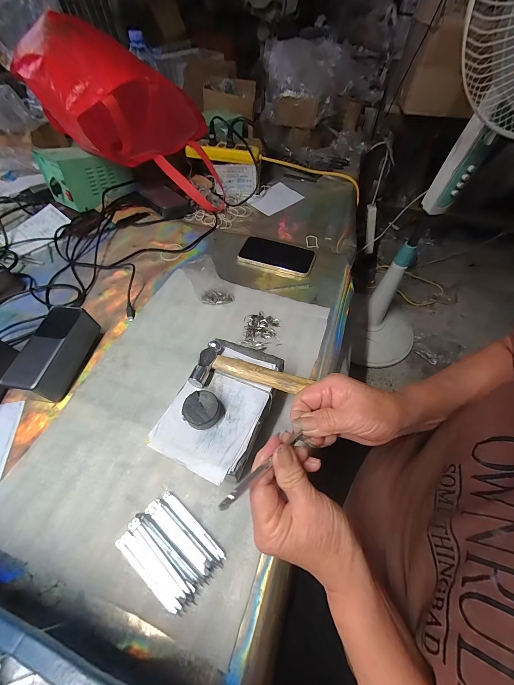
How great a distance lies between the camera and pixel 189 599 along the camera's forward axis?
0.27m

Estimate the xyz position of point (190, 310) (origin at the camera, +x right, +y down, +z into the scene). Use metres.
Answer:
(-0.113, -0.055, 0.472)

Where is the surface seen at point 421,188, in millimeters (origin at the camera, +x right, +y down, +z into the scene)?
(736, -689, 1183)

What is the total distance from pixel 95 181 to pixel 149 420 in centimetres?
52.9

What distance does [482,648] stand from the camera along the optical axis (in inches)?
6.01

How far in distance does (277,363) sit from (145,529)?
232mm

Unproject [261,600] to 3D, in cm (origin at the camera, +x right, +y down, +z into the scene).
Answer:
(0.6, 25.2, 26.8)

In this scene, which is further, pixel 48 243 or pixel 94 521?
pixel 48 243

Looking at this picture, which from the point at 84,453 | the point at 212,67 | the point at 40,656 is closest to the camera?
the point at 40,656

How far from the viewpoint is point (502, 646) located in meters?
0.15

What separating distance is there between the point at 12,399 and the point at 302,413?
400 mm

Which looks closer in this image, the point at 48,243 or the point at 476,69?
the point at 476,69

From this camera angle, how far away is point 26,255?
0.54 m

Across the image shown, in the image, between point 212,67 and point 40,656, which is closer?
point 40,656

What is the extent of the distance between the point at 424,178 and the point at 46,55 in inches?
50.84

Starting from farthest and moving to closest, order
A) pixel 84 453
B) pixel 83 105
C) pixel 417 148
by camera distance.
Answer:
pixel 417 148 → pixel 83 105 → pixel 84 453

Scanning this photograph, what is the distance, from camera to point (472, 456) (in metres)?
0.21

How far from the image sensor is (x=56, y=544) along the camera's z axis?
0.29m

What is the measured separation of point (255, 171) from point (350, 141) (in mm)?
335

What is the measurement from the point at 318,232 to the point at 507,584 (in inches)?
23.41

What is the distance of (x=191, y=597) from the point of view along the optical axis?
26.9 cm

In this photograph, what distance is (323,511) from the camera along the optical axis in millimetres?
198

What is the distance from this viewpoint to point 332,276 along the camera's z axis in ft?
1.70
